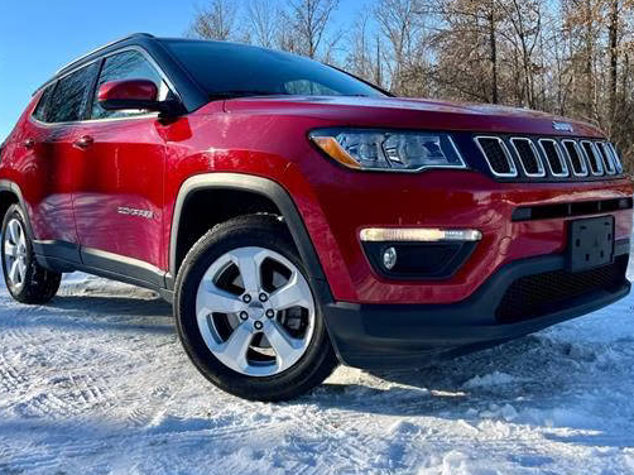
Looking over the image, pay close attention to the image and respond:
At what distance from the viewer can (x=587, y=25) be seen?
1945cm

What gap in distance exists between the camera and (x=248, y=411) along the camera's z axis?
7.20 feet

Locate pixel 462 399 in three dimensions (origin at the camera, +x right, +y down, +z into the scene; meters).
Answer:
(0.58, 0.64, 2.28)

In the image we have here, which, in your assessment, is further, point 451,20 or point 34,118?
point 451,20

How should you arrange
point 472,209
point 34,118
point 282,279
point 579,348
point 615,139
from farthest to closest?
point 615,139 → point 34,118 → point 579,348 → point 282,279 → point 472,209

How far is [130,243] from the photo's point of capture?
9.56 ft

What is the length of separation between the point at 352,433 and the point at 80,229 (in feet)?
7.10

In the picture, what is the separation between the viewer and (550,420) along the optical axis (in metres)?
2.07

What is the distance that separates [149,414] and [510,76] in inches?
920

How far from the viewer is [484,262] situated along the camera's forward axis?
77.2 inches

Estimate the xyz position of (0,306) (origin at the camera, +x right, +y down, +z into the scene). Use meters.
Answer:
(-2.27, 0.49, 4.05)

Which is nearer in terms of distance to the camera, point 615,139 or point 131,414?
point 131,414

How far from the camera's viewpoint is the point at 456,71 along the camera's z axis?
878 inches

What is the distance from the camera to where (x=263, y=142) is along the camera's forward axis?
2149 mm

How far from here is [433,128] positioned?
1.98m

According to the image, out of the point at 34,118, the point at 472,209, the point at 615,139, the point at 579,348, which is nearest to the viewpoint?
the point at 472,209

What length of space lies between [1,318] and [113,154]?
1.55 meters

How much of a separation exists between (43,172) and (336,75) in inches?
80.3

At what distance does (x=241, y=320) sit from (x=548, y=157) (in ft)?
4.51

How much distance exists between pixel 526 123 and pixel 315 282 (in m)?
1.02

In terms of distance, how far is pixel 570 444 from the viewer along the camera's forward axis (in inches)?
74.8

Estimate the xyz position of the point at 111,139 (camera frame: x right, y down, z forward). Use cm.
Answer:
(-110, -52, 300)

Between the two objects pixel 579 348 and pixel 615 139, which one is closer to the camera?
pixel 579 348
